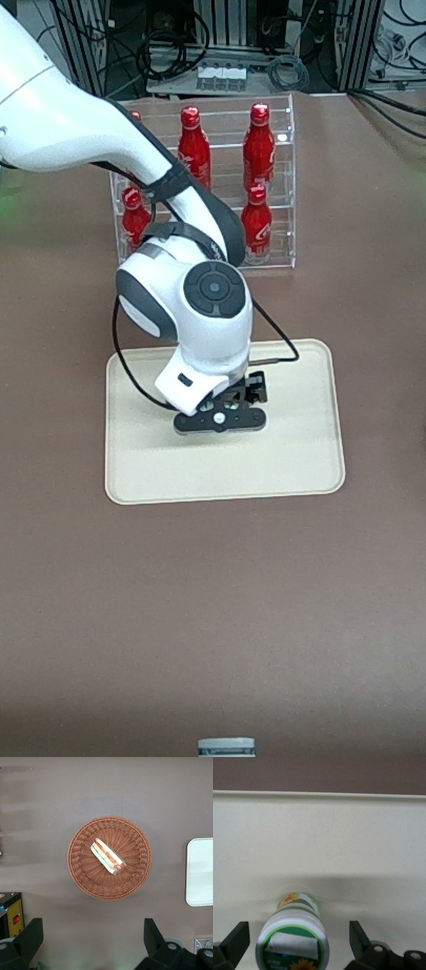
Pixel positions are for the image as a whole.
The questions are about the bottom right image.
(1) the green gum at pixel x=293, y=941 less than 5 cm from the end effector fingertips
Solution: yep
